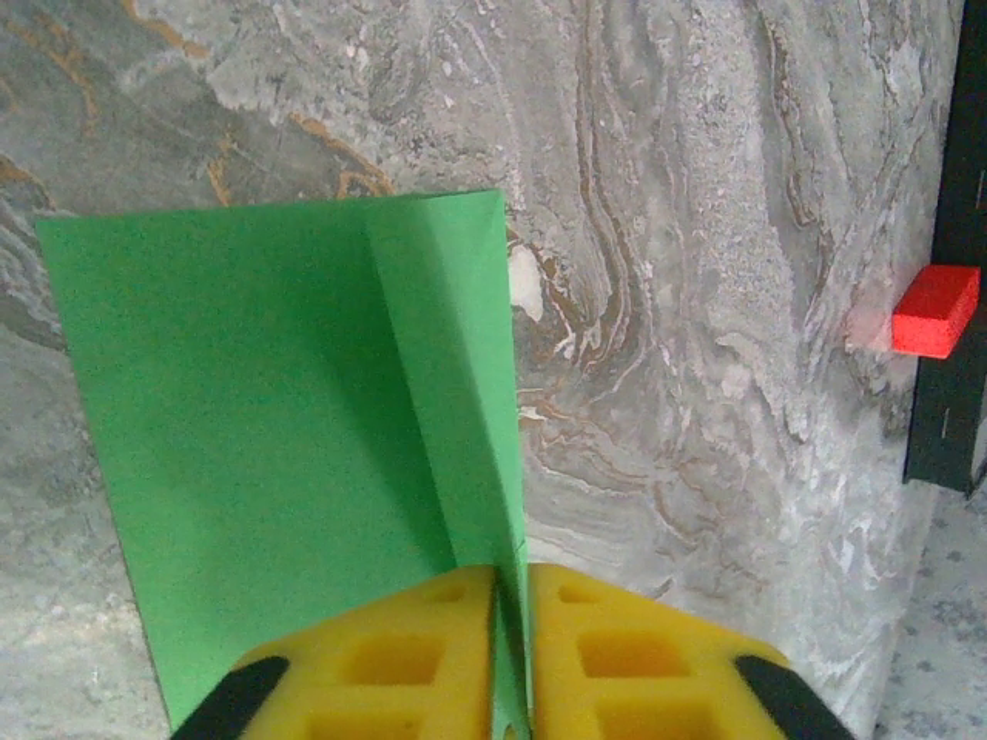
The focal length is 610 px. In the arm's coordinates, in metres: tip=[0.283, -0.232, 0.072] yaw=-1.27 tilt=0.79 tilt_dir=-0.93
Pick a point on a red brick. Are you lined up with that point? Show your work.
Red brick: at (935, 310)
Where the gripper would land if lowered vertically: (359, 507)
Error right in the image ≈ 0.380 m
Error up in the image ≈ 0.012 m
Image right, in the arm's axes = (cos(yaw), sin(yaw)) = (cos(-1.27), sin(-1.27)) = (0.296, -0.955)
Image up, in the arm's axes = (-sin(yaw), cos(yaw)) = (0.955, 0.296)
Move = error right × image right + error up × image up = 0.380 × (0.296, -0.955) + 0.012 × (0.955, 0.296) = (0.124, -0.359) m
Target = tip + move = (0.283, -0.232) + (0.124, -0.359) = (0.407, -0.591) m
Length of the move = √(0.124² + (-0.359)²) = 0.380 m
Lined up (within 0.02 m)? 0.380 ≥ 0.02, so no
